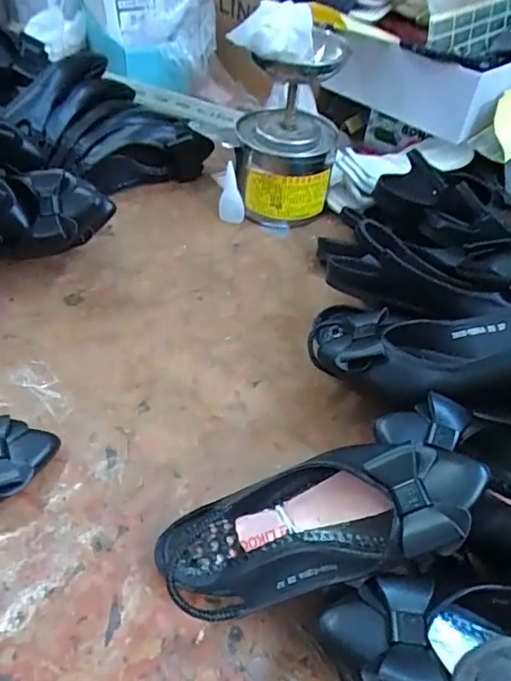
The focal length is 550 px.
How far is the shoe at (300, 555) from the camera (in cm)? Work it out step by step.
Edges: (160, 573), (487, 471)
True size across the line of sight: about 24.5 cm
Apparent size = sqrt((487 - 160)^2 + (573 - 471)^2) = 343 px
Distance from the camera = focal length * true size / apparent size = 550 * 24.5 / 343 = 39.3 cm
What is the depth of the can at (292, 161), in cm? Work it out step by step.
Edges: (283, 108), (283, 227)
True size across the line of sight: about 16.4 cm
Apparent size = 227 - 108 = 119 px
Distance from the camera = focal length * true size / apparent size = 550 * 16.4 / 119 = 75.8 cm
